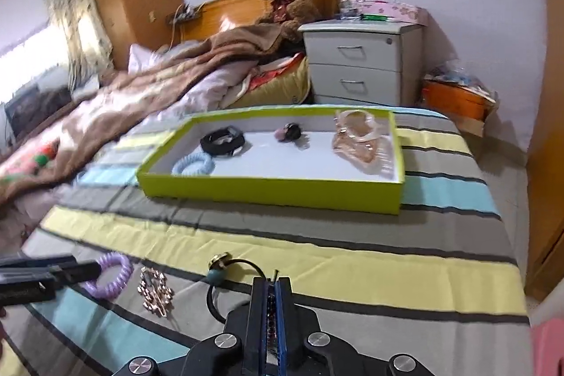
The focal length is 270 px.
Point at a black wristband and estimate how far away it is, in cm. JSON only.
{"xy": [224, 144], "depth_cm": 32.2}
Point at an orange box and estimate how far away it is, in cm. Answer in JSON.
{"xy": [446, 98], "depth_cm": 87.1}
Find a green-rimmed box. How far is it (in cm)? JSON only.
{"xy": [300, 180], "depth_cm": 21.9}
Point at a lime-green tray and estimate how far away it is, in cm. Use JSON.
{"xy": [335, 194], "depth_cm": 21.9}
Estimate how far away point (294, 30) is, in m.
0.933
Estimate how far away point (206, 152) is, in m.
0.337
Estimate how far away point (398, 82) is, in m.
0.801
